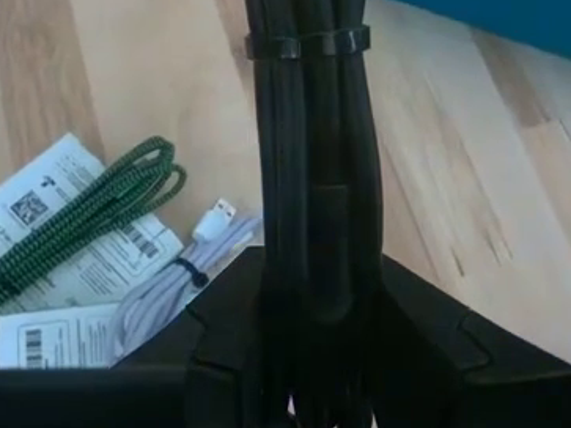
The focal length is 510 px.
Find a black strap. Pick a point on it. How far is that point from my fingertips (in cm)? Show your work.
Where the fingertips would meet: at (311, 265), depth ~ 10.9 cm
Black strap: at (345, 41), depth ~ 7.3 cm
Ahead = object depth - fingertip depth = 7.3 - 10.9 = -3.6 cm
Right of the fingertips ~ 0.1 cm
Down from the fingertips ~ -3.8 cm
Total distance = sqrt(ahead**2 + right**2 + down**2) = sqrt((-3.6)**2 + 0.1**2 + (-3.8)**2) = 5.2 cm
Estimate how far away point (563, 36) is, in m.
0.350
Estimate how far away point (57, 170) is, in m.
0.253
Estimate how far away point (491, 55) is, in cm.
35.9
